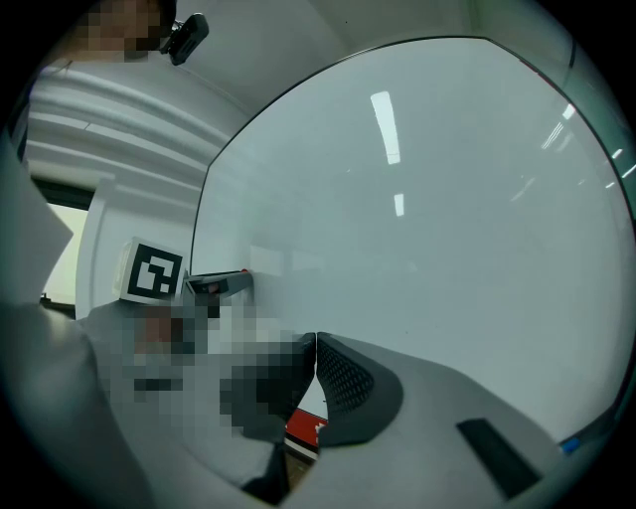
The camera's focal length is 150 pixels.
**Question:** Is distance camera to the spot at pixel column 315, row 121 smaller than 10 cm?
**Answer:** No

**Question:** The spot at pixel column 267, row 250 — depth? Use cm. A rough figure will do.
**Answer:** 25 cm

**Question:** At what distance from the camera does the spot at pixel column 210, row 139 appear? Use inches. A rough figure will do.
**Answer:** 27 in

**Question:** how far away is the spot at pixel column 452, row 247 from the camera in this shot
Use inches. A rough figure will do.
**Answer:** 4 in

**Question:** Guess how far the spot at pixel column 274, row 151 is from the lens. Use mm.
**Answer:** 280 mm

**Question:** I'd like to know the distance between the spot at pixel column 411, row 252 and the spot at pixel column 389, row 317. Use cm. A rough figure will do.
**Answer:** 7 cm

